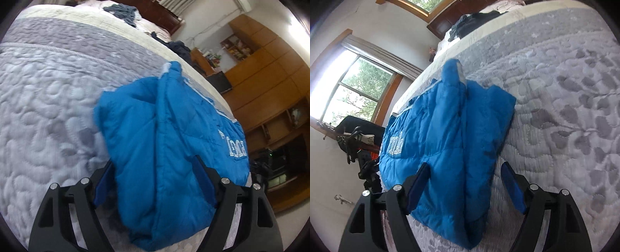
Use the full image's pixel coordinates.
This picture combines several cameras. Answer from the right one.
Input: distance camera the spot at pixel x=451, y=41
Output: About 62.4 in.
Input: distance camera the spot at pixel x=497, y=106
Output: About 4.6 in.
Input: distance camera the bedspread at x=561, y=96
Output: About 3.7 in.
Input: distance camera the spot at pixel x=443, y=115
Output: About 4.8 in.
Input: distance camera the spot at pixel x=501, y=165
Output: About 4.9 in.
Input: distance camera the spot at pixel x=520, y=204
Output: About 2.6 in.
